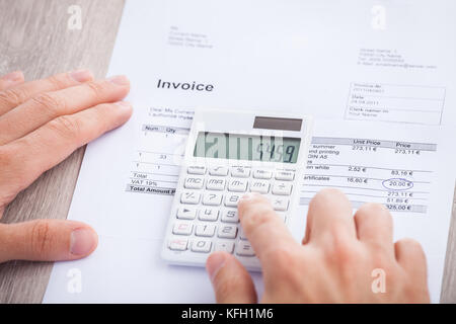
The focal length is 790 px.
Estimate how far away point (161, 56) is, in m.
0.504
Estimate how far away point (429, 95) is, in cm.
45.9
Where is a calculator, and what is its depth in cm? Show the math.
Position in the image: (233, 176)
Opposite edges: (172, 261), (284, 113)
Span in pixels = sqrt((284 - 172)^2 + (261 - 113)^2) = 186 px
True span: about 10.4 cm
Depth = focal length * true span / span in pixels = 790 * 10.4 / 186 = 44.2 cm
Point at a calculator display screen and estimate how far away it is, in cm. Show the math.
Position in the image: (247, 147)
Opposite edges: (196, 144), (298, 150)
Span in pixels = sqrt((298 - 196)^2 + (150 - 144)^2) = 102 px
True span: about 5.8 cm
Depth = focal length * true span / span in pixels = 790 * 5.8 / 102 = 44.9 cm
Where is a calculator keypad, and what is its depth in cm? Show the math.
Position in the image: (221, 207)
Opposite edges: (168, 241), (293, 171)
Span in pixels = sqrt((293 - 168)^2 + (241 - 171)^2) = 143 px
True span: about 7.9 cm
Depth = focal length * true span / span in pixels = 790 * 7.9 / 143 = 43.6 cm
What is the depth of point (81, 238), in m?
0.436
